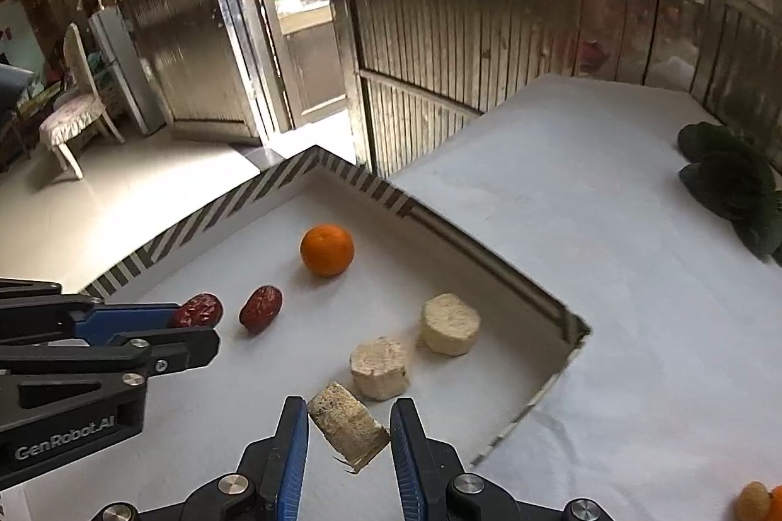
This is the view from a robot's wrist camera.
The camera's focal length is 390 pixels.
Working rightmost-first in the camera view, which should be grasped before the other, the pale cut chunk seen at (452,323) or the smaller orange seen at (326,247)?
Answer: The pale cut chunk
Nudge the smaller orange seen at (326,247) a little leftward in the picture: are the pale cut chunk and the smaller orange seen at (326,247) then further apart or closer together?
Answer: Further apart
